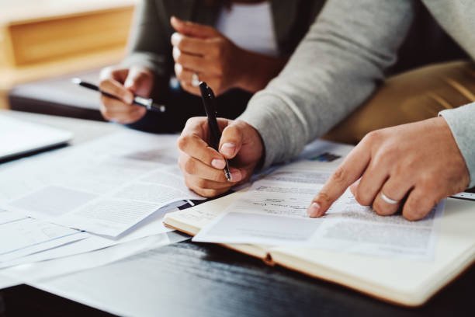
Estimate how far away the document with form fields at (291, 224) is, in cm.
51.7
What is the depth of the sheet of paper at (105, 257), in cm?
52.5
